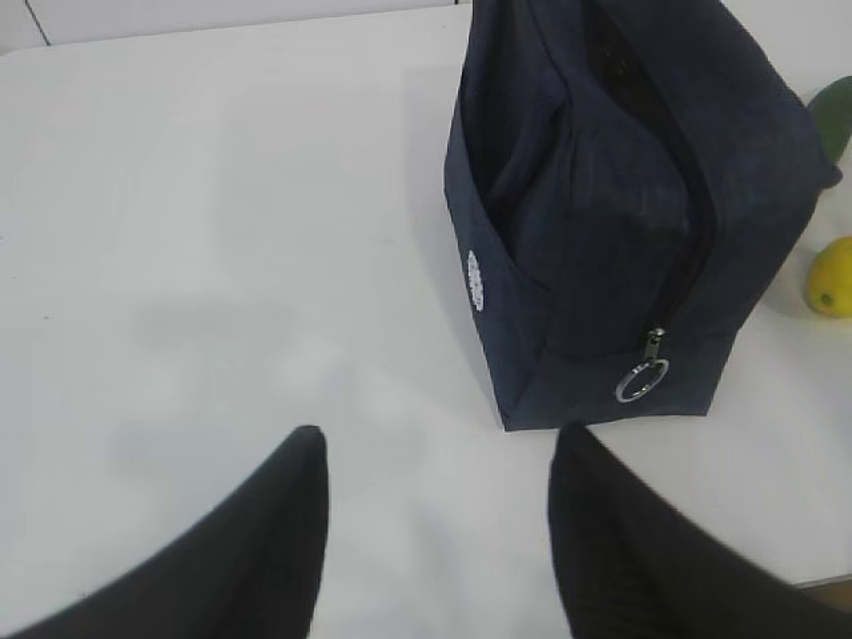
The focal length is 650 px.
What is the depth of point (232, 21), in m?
0.61
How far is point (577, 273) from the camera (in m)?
0.27
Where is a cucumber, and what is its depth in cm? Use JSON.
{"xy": [836, 112], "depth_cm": 49.2}
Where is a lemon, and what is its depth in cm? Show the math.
Location: (831, 276)
Opposite edges: (829, 244), (829, 316)
Span in the image = 316 - 244 = 72 px
True span: about 4.5 cm
Depth = focal length * true span / span in the image = 650 * 4.5 / 72 = 40.6 cm
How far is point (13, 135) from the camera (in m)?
0.52
